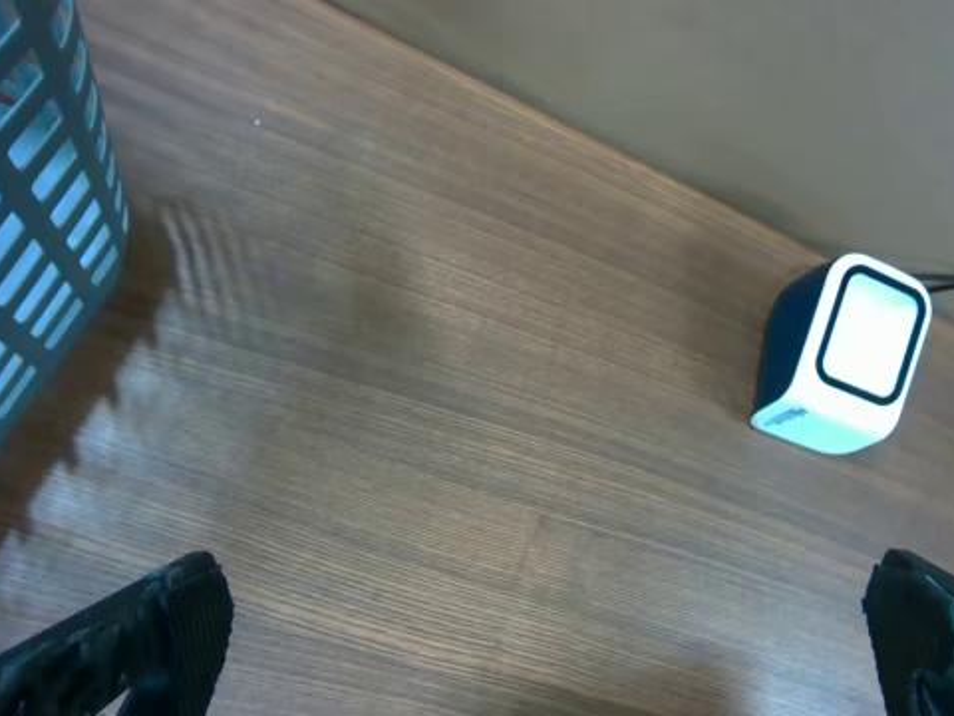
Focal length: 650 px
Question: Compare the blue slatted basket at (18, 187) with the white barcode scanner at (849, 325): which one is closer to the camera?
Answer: Going with the blue slatted basket.

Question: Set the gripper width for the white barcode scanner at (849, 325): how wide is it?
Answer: About 0.103m across.

